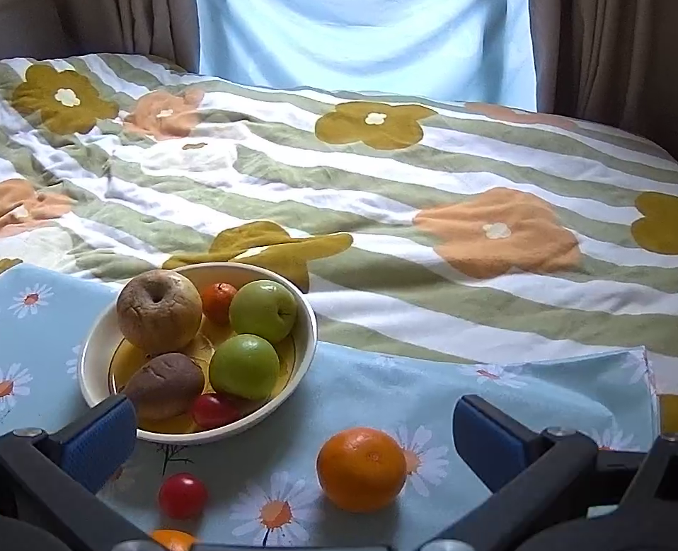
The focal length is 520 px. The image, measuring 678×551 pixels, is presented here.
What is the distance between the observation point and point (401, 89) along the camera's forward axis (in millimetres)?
1588

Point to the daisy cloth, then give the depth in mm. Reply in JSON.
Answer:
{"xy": [16, 337], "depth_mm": 465}

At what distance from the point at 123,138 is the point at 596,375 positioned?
48.16 inches

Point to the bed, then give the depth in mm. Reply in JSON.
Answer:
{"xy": [427, 182], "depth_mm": 1009}

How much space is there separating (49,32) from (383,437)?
1855mm

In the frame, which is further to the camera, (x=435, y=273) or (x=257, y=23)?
(x=257, y=23)

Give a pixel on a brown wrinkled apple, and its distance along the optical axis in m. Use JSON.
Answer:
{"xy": [159, 310], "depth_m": 0.401}

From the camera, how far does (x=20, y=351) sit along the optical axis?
17.70 inches

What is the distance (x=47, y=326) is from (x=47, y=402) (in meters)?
0.106

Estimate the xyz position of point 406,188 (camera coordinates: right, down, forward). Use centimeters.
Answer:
(12.9, -16.5, 98.9)

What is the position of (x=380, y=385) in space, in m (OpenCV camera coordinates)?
(0.034, 0.087, 0.413)

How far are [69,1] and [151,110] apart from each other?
679 mm

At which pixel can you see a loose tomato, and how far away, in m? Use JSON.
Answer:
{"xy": [182, 494], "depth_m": 0.315}

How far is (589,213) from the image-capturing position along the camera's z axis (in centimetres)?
90.5

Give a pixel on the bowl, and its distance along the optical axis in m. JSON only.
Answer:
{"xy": [299, 362], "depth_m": 0.405}

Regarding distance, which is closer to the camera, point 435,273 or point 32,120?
point 435,273

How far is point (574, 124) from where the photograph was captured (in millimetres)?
1201

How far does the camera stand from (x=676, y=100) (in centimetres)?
116.3

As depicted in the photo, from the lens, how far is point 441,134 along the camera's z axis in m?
1.129

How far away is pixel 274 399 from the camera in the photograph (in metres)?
0.389

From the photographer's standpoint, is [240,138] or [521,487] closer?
[521,487]

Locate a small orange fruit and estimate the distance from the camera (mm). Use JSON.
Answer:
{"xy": [221, 302], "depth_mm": 453}

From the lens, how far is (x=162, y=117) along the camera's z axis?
1325 millimetres
